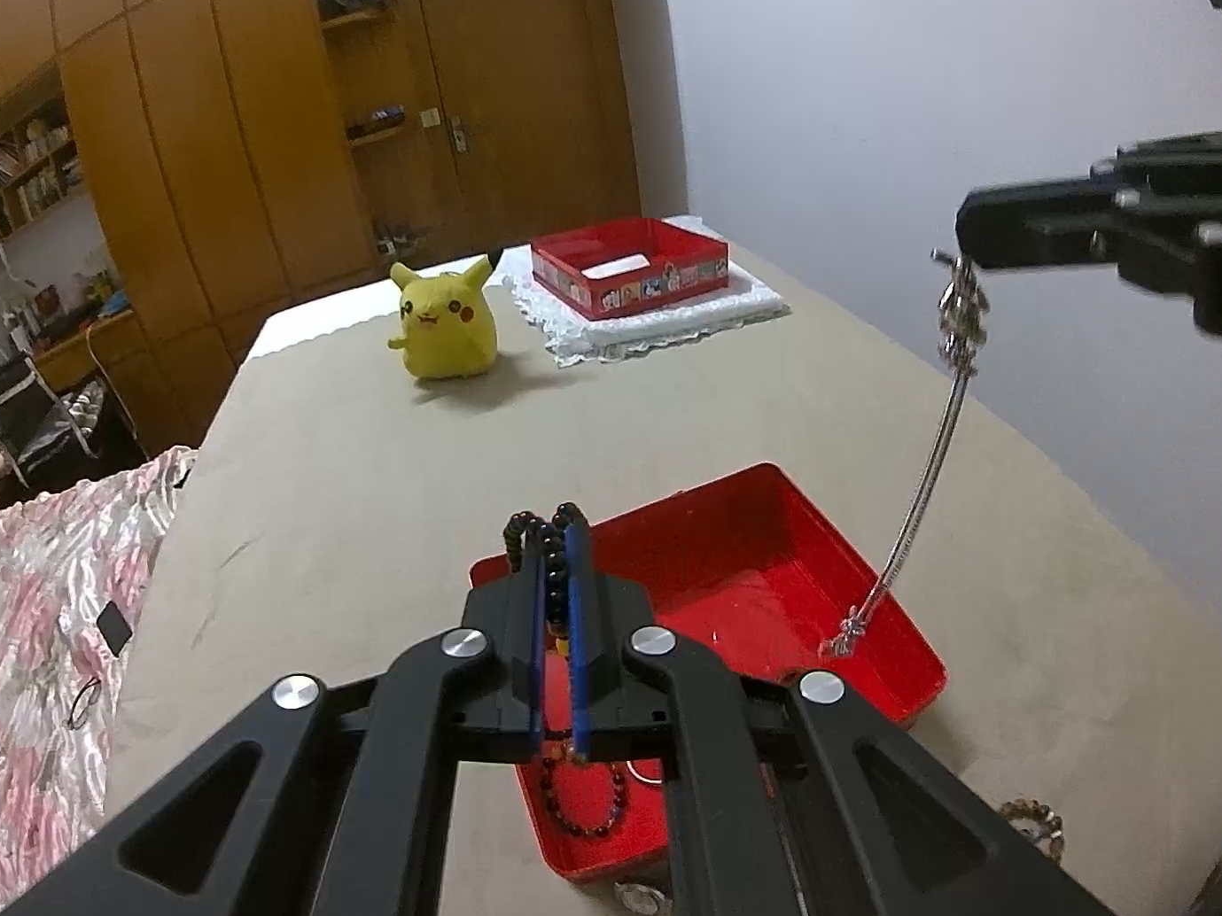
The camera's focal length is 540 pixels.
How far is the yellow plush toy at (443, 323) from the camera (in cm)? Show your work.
True size: about 13.4 cm
Edges: (442, 378), (445, 273)
Apparent size = sqrt((445 - 442)^2 + (378 - 273)^2) = 105 px
Distance from the camera = focal length * true size / apparent size = 540 * 13.4 / 105 = 68.9 cm
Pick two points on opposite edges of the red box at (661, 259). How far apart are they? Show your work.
True size: about 29.1 cm
Edges: (542, 285), (727, 246)
Apparent size = sqrt((727 - 542)^2 + (285 - 246)^2) = 189 px
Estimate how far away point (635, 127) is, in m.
2.50
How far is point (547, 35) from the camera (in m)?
2.23
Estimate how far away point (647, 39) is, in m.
2.02
